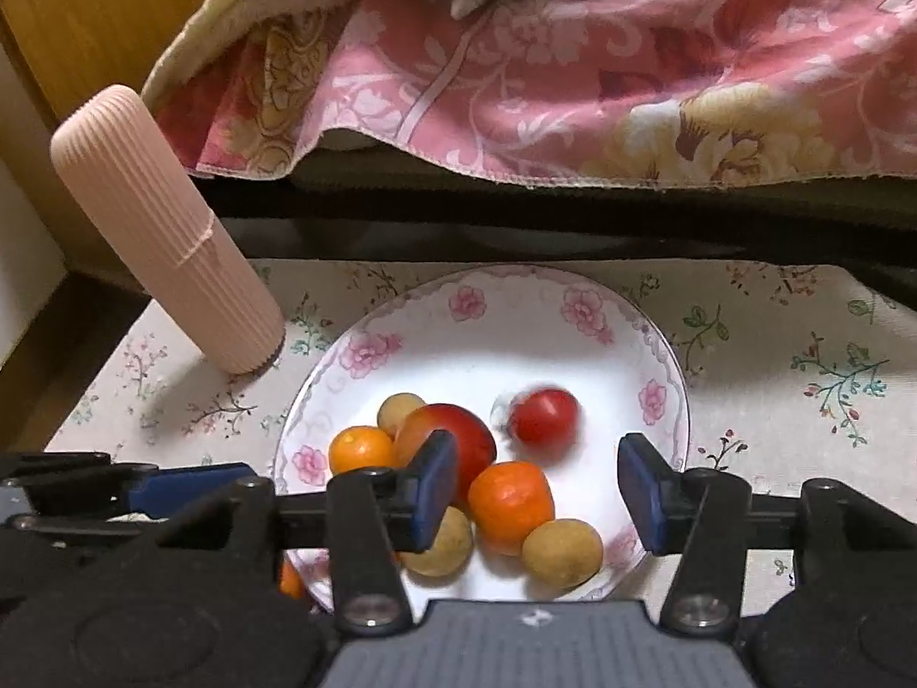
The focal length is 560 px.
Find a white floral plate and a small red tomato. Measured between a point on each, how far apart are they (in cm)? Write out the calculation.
White floral plate: at (474, 337), depth: about 28.2 cm
Small red tomato: at (544, 418), depth: about 22.1 cm
Offset across the image: about 4.6 cm
Depth offset = 28.2 - 22.1 = 6.1 cm
Straight-line distance = sqrt(offset across the image^2 + depth offset^2) = sqrt(4.6^2 + 6.1^2) = 7.6 cm
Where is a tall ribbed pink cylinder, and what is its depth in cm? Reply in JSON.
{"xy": [111, 154], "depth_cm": 19.9}
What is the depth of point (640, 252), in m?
0.255
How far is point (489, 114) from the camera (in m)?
0.221
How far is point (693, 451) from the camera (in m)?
0.227
